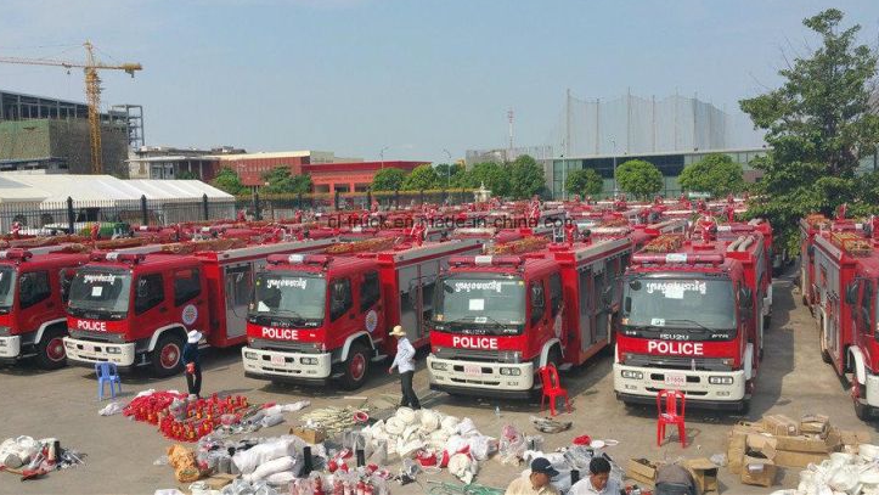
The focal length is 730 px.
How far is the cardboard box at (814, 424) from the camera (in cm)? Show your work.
Edges: (799, 424), (830, 425)
Physical size ≈ 40.0 cm
Size in pixels = √((830 − 799)² + (425 − 424)²) = 31 px
Distance from the camera = focal length × physical size / size in pixels = 730 × 40.0 / 31 = 941.9 cm
